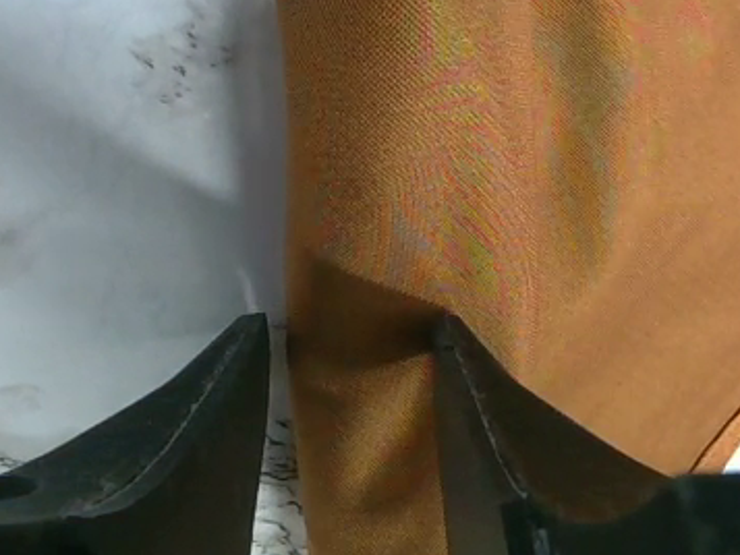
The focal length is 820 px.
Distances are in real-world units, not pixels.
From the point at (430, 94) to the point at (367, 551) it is 9.2 cm.
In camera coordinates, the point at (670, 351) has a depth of 20.6 cm.
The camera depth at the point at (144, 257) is 14.4 cm.
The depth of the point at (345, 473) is 15.7 cm.
